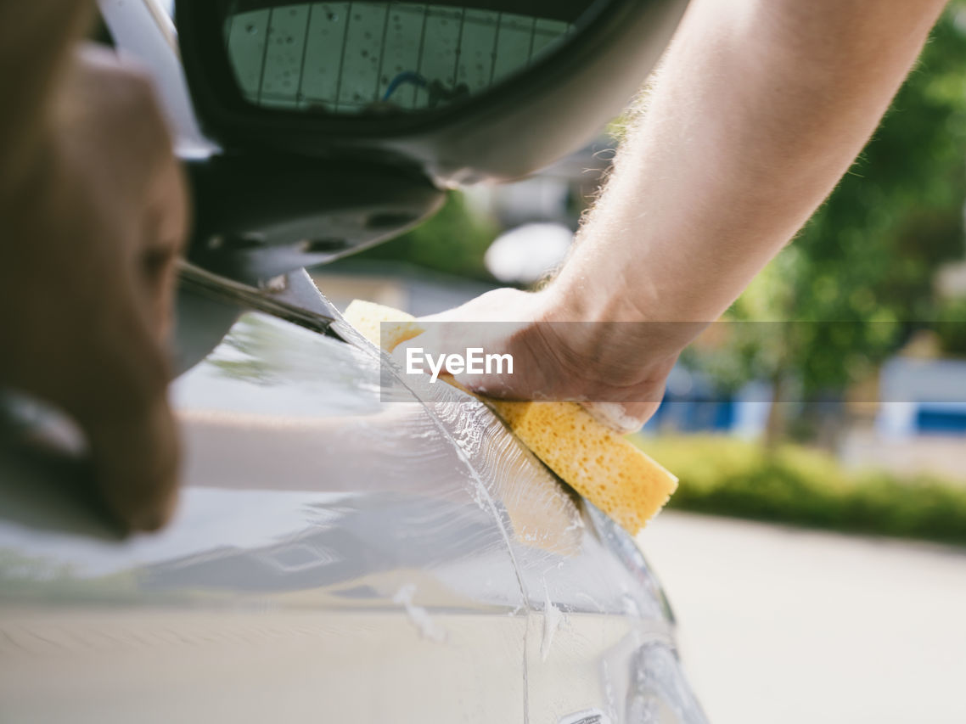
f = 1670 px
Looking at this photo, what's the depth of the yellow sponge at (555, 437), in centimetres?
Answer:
roughly 69 cm
